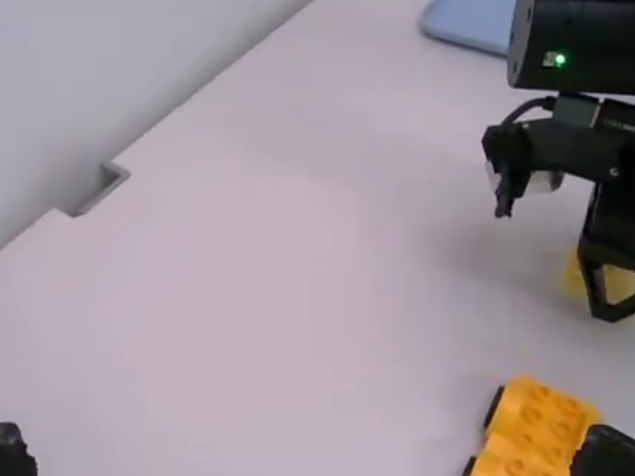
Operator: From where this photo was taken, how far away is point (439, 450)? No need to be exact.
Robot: Roughly 0.33 meters
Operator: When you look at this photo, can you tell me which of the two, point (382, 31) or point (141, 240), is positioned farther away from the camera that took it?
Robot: Point (382, 31)
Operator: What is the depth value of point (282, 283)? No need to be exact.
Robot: Roughly 0.41 meters
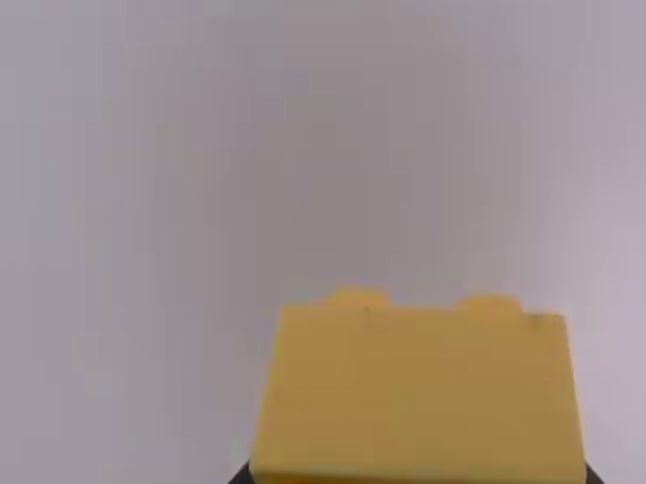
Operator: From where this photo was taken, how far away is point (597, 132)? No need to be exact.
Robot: Roughly 0.19 meters
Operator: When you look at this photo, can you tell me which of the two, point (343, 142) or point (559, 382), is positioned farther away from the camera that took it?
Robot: Point (343, 142)
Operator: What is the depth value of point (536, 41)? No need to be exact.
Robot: Roughly 0.19 meters
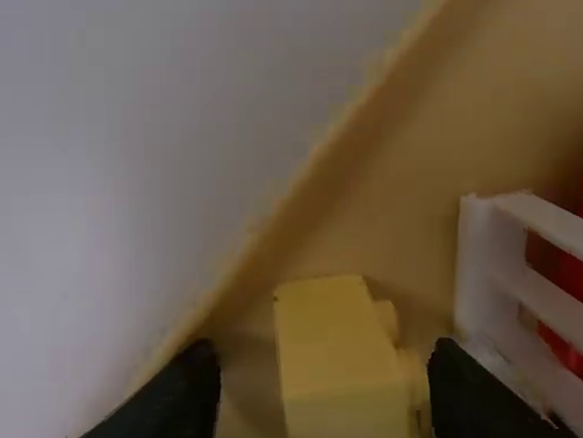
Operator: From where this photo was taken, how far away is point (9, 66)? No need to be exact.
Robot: Roughly 0.08 meters
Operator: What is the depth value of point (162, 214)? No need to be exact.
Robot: Roughly 0.09 meters
